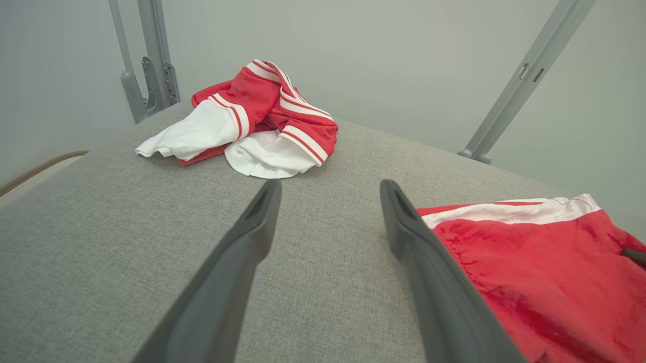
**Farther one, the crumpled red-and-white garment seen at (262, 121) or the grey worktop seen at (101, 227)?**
The crumpled red-and-white garment.

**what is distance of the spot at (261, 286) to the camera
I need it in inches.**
7.3 in.

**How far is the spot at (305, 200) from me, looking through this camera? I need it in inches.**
9.9 in.

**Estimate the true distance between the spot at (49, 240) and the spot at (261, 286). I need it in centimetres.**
17.2 cm.

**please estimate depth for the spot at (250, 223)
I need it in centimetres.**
8.4 cm.

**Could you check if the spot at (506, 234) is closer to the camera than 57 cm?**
Yes.

